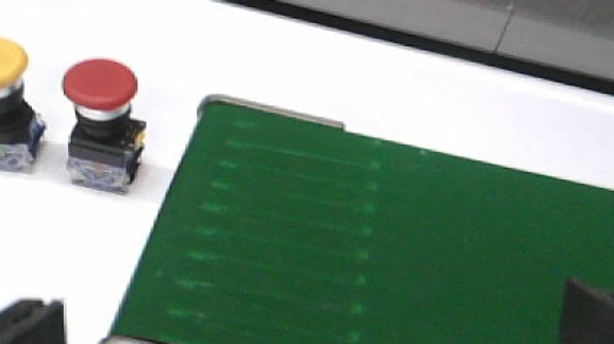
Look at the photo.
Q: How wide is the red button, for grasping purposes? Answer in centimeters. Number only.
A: 3.7
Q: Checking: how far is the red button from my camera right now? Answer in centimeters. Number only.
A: 37.9
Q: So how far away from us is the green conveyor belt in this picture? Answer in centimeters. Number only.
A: 33.8
